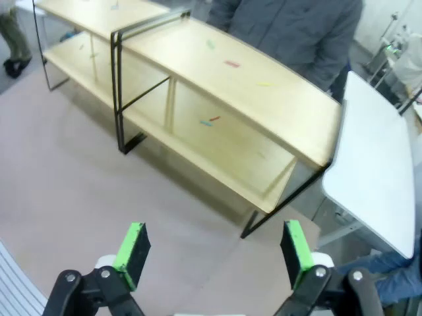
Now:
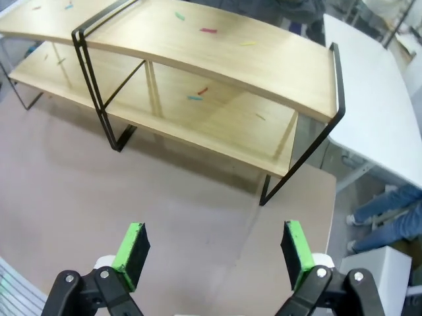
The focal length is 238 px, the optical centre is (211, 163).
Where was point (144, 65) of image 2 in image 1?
[168, 81]
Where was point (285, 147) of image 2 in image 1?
[277, 187]
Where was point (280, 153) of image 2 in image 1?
[270, 192]
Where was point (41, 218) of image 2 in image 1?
[34, 193]
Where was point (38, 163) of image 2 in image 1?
[46, 142]
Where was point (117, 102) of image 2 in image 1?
[135, 108]
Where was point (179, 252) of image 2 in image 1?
[155, 261]
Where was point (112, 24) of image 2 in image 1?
[149, 36]
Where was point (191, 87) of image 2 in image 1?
[205, 112]
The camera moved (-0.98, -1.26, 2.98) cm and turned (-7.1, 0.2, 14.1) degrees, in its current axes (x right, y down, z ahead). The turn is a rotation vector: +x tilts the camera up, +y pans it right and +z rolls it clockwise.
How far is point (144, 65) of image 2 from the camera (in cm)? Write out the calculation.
In image 1: (168, 81)
Lens distortion: too large to triangulate
Estimated depth: about 55.1 cm
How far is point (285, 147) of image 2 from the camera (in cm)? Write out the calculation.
In image 1: (277, 187)
Lens distortion: small
Without the rotation = (277, 187) rotated by (7.1, -0.2, -14.1) degrees = (276, 141)
Shift in x = 276 - 285 = -9 px, too small to triangulate
Estimated depth: about 47.4 cm
